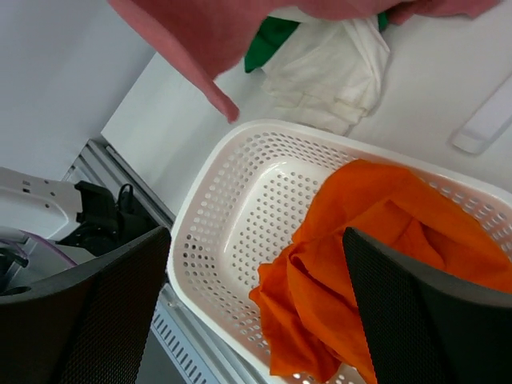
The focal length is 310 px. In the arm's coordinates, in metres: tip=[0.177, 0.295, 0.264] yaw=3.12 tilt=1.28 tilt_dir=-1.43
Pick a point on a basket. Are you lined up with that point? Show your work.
Basket: pixel (254, 187)
Spot straight below the gripper: (334, 262)
Offset right in the image ≈ -0.135 m
Offset up in the image ≈ 0.127 m
Image right, in the arm's axes = (cos(yaw), sin(yaw)) = (cos(3.12), sin(3.12)) = (-1.000, 0.022)
Image up, in the arm's axes = (-sin(yaw), cos(yaw)) = (-0.022, -1.000)
Move = offset right * image right + offset up * image up = -0.135 * (-1.000, 0.022) + 0.127 * (-0.022, -1.000) = (0.132, -0.130) m
Goal = tip + move = (0.177, 0.295) + (0.132, -0.130) = (0.309, 0.165) m
Length of the move = sqrt(0.132^2 + (-0.130)^2) = 0.185 m
Lined up (within 0.02 m)? 0.185 >= 0.02, so no
